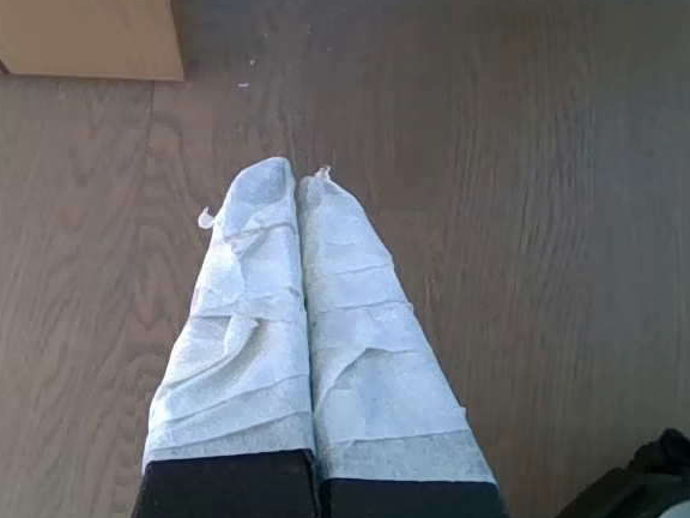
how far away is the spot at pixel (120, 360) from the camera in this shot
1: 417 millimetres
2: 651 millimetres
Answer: 2
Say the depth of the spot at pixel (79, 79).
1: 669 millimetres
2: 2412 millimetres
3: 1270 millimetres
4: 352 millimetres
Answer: 1
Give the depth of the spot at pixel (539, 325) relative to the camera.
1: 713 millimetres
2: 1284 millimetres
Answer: 1
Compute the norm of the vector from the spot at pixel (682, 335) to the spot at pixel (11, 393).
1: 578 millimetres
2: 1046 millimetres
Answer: 1
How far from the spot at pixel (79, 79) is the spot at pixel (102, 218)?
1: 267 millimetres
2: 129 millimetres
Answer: 2
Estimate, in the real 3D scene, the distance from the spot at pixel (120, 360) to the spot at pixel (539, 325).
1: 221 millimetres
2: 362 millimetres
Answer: 2
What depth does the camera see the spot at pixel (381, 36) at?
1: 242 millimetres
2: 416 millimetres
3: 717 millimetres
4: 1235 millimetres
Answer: 3
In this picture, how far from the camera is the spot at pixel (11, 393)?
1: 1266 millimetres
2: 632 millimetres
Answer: 2
